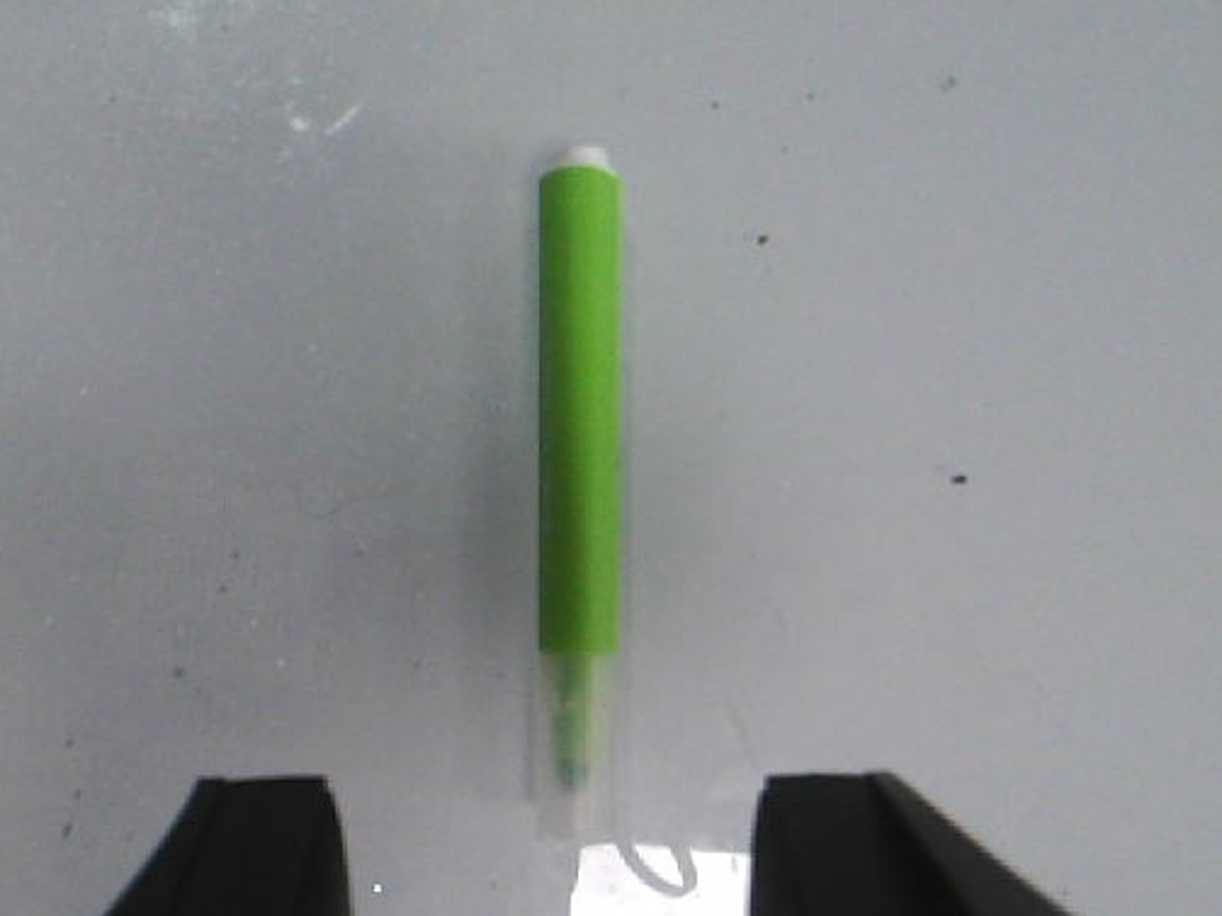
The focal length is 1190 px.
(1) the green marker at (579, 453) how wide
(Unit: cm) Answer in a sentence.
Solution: The true width of the green marker at (579, 453) is 1.7 cm.
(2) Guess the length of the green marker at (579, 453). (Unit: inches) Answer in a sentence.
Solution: Tip to tip, the green marker at (579, 453) measures about 5.2 in.
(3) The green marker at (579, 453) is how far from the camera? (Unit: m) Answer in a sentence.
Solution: The green marker at (579, 453) has a depth from the camera of 0.242 m.
